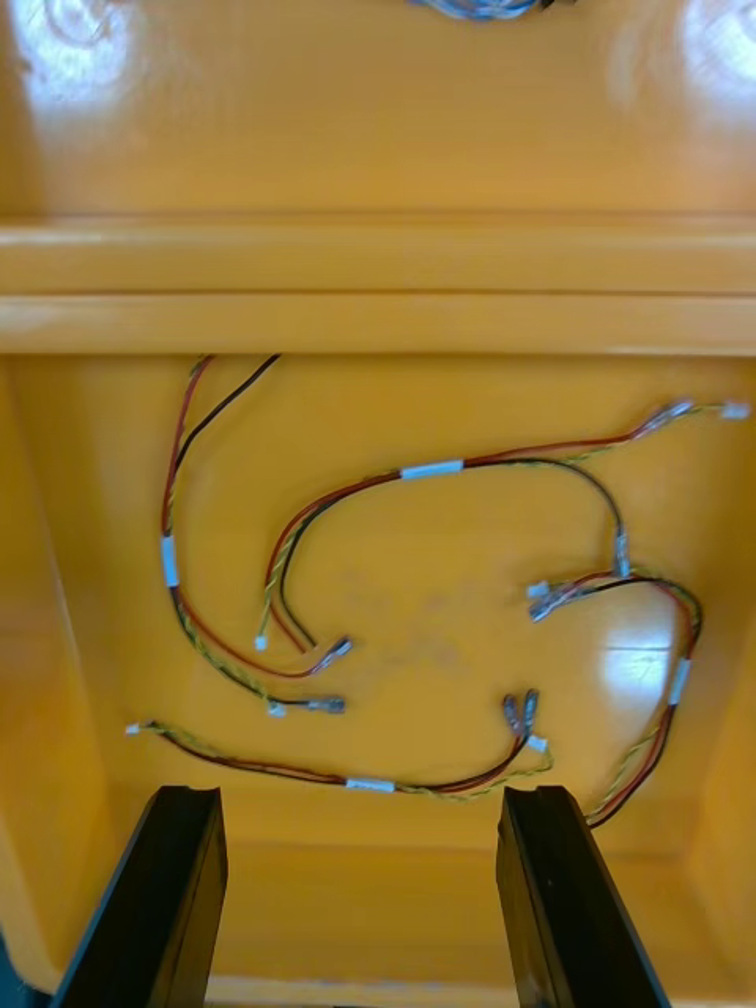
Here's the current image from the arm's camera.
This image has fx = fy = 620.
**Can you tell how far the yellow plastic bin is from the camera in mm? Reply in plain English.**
Depth: 151 mm.

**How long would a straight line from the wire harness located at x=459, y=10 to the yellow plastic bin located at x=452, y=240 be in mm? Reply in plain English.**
88 mm

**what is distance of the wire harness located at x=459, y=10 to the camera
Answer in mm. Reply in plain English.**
182 mm from the camera.

